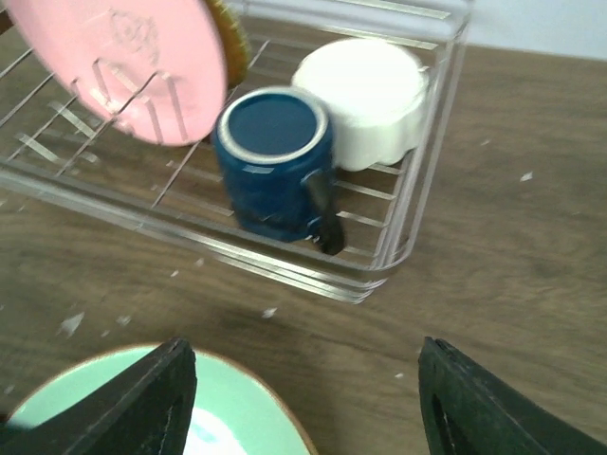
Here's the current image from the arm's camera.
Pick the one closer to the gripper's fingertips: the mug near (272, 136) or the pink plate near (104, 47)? The mug
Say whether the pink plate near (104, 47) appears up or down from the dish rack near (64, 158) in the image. Up
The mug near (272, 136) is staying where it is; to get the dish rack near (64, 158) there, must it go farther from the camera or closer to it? Closer
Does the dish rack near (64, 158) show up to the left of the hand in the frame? Yes
